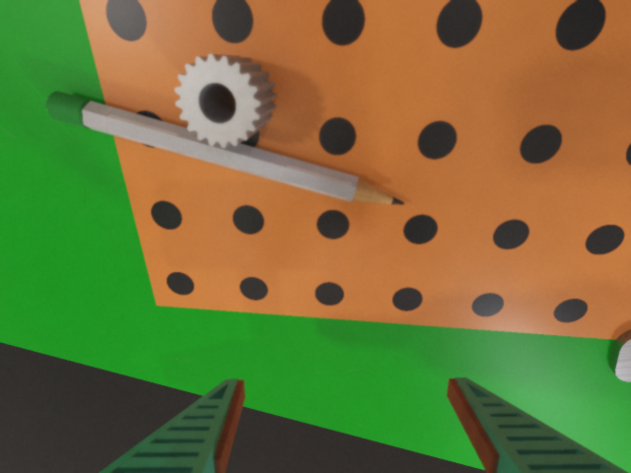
Determine the distance from the pencil at (215, 154) to the gear at (215, 102). Use centimetres. Digits only.
1.6
From where this photo was taken, how far away is the gear at (215, 102), in centimetres? Digits only.
9.6
the camera and the pencil at (215, 154) less than 5 centimetres apart?
no
If you stretched a string from the spot at (451, 210) straight to the spot at (441, 265), how long would it be, in centimetres? Digits only.
2.3
